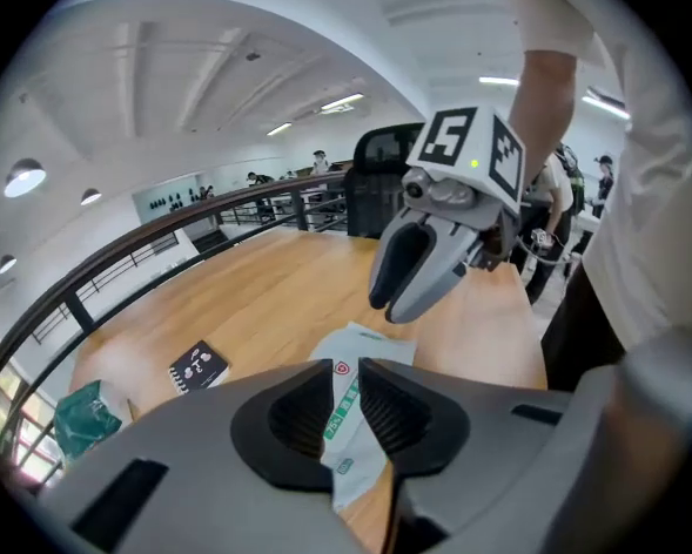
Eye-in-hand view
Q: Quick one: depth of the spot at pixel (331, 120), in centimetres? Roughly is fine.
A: roughly 462 centimetres
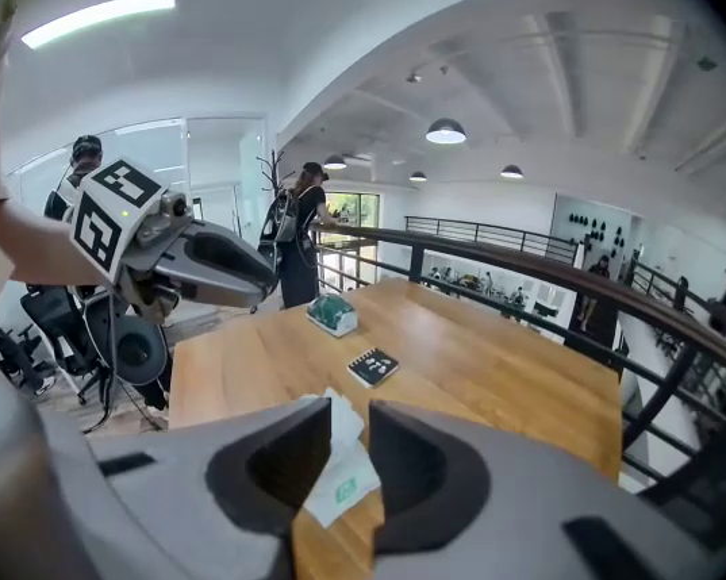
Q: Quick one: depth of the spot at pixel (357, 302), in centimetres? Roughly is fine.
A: roughly 74 centimetres
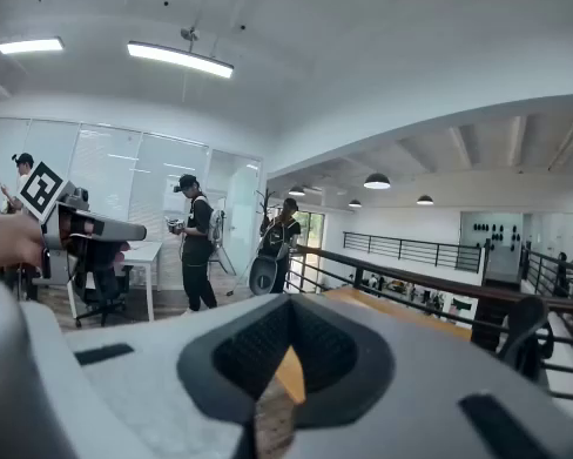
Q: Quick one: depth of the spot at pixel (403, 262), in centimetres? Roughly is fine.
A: roughly 682 centimetres
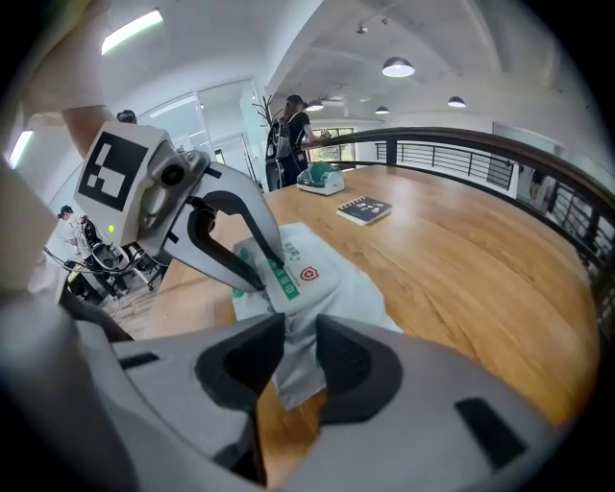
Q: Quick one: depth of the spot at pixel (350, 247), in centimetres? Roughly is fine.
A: roughly 20 centimetres
